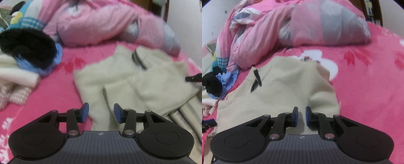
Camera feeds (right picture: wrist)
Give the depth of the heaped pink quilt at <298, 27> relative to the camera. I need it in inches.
14.1 inches.

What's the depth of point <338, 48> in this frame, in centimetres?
30.8 centimetres.

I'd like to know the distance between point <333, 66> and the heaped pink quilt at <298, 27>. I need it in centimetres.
25.0 centimetres.

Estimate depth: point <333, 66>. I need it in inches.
10.0 inches.

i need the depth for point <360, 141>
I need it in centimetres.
4.5 centimetres.

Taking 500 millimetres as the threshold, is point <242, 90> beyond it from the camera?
No.

